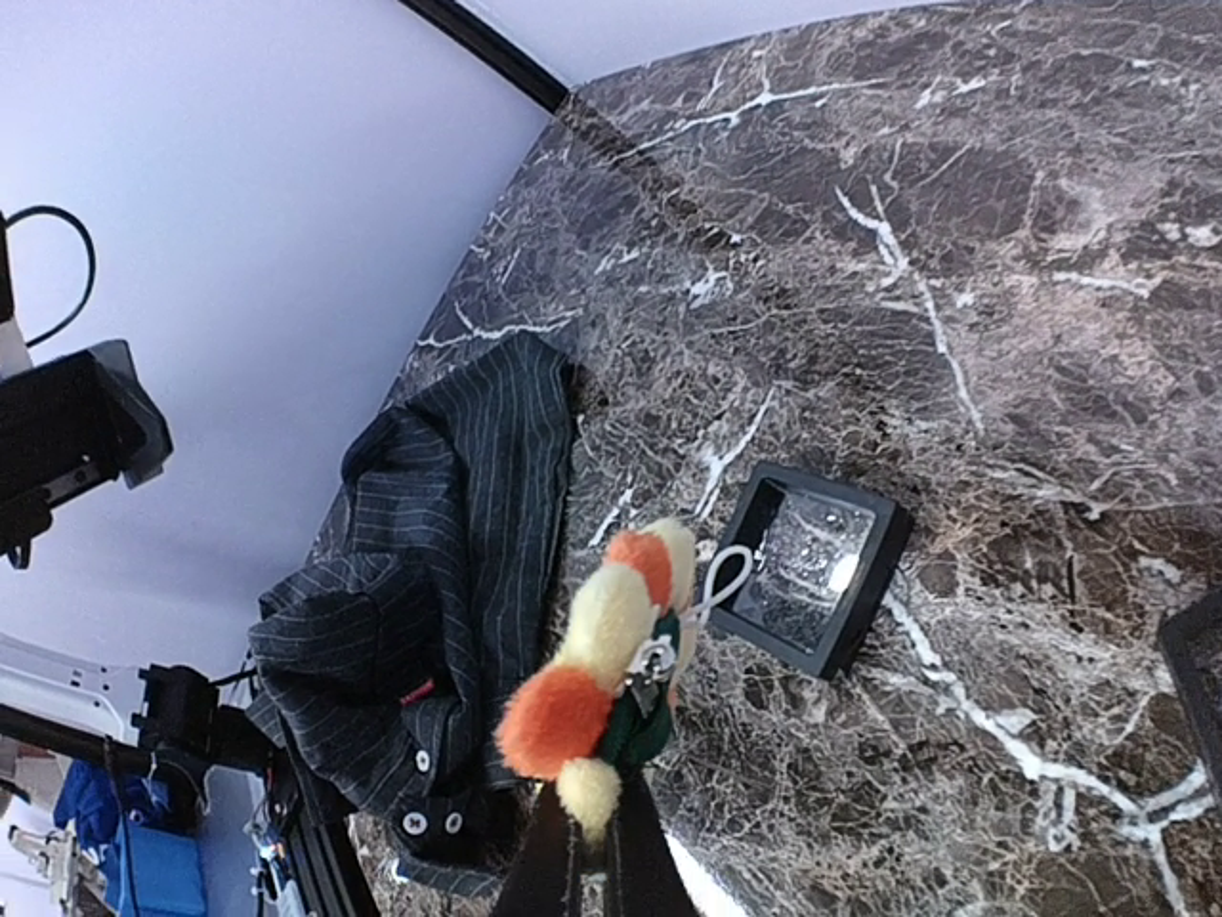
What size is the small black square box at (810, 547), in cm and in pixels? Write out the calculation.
Real size ≈ 6.7 cm
Endpoints: (767, 649), (838, 484)
Size in the image = sqrt((838 - 767)^2 + (649 - 484)^2) = 180 px
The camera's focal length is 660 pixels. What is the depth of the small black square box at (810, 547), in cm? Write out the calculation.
Distance from the camera = focal length * real size / size in the image = 660 * 6.7 / 180 = 24.6 cm
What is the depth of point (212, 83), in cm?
52.5
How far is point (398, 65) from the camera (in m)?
0.619
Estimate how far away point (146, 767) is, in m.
0.678
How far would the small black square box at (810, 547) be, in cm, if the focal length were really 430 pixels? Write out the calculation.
Distance from the camera = focal length * real size / size in the image = 430 * 6.7 / 180 = 16.0 cm
